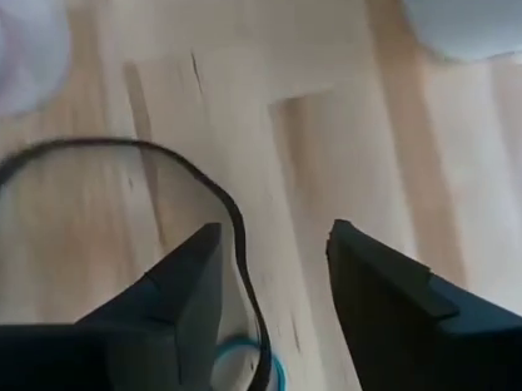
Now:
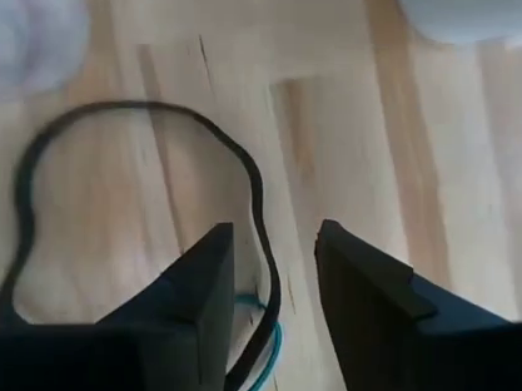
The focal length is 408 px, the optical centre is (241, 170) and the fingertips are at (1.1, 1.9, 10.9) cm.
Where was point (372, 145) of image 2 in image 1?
[380, 167]
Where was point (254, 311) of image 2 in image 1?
[251, 353]
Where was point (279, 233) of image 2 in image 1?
[276, 270]
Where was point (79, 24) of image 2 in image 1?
[59, 39]
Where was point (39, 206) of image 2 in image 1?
out of view
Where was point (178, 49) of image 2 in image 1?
[168, 67]
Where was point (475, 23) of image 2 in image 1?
[489, 34]
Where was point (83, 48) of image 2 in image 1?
[63, 65]
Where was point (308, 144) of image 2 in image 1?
[310, 167]
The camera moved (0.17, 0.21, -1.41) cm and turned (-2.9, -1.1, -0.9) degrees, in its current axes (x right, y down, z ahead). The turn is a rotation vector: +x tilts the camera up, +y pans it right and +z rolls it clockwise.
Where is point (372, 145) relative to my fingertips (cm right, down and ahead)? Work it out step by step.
Match in image 1: (380, 167)
Lens distortion: small
Without the rotation = (380, 167) rotated by (2.9, 1.1, 0.9) degrees = (389, 148)
Shift in x = 389 - 372 = 17 px
Pixels from centre = 389 - 241 = 148 px
Depth = (focal length * move right - pixels from centre * move ahead) / shift = (408 * 0.17 - 148 * (-1.41)) / 17 = (69.36 - (-208.68)) / 17 = 278.04 / 17 = 16.4 cm
Right of the camera = (x - centre x) * depth / focal length = (372 - 241) * 16.4 / 408 = 5.3 cm
Down from the camera = (y - centre y) * depth / focal length = (145 - 170) * 16.4 / 408 = -1.0 cm
Offset = (right, down, depth) - fingertips = (5.3, -1.0, 16.4) - (1.1, 1.9, 10.9) = (4.2, -2.9, 5.5) cm
Between the fingers? no
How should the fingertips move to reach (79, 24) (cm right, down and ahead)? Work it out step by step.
Match in image 1: (59, 39)
Lens distortion: small
Without the rotation = (59, 39) rotated by (2.9, 1.1, 0.9) degrees = (67, 14)
Shift in x = 67 - 79 = -12 px
Pixels from centre = 67 - 241 = -174 px
Depth = (focal length * move right - pixels from centre * move ahead) / shift = (408 * 0.17 - (-174) * (-1.41)) / (-12) = (69.36 - 245.34) / (-12) = -175.98 / (-12) = 14.7 cm
Right of the camera = (x - centre x) * depth / focal length = (79 - 241) * 14.7 / 408 = -5.8 cm
Down from the camera = (y - centre y) * depth / focal length = (24 - 170) * 14.7 / 408 = -5.3 cm
Offset = (right, down, depth) - fingertips = (-5.8, -5.3, 14.7) - (1.1, 1.9, 10.9) = (-6.9, -7.2, 3.8) cm
Between the fingers? no
